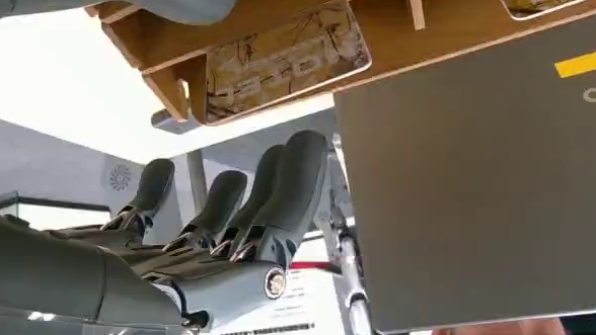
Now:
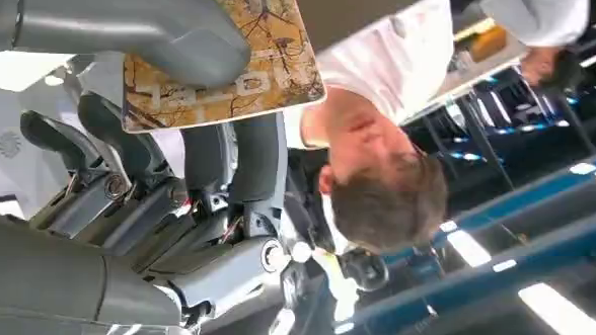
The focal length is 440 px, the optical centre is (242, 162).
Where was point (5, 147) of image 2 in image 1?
[116, 179]
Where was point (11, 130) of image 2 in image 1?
[125, 164]
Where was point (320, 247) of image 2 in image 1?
out of view
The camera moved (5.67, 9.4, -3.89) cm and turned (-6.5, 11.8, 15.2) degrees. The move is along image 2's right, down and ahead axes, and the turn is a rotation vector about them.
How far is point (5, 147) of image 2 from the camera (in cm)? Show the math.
Same point in image 1: (116, 179)
Lens distortion: small
With the camera's turn undone = (116, 179) rotated by (6.5, -11.8, -15.2) degrees = (15, 177)
Shift in y = 177 - 147 = 30 px
Pixels from centre = 177 - 162 = 15 px
Depth = (focal length · move down - pixels from centre · move ahead) / shift = (440 · 9.4 - 15 · (-3.89)) / 30 = (4136 - (-58.35)) / 30 = 4194.35 / 30 = 139.8 cm
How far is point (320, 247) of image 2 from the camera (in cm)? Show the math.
Same point in image 1: out of view, so can't triangulate
Estimated depth ≈ 199.8 cm
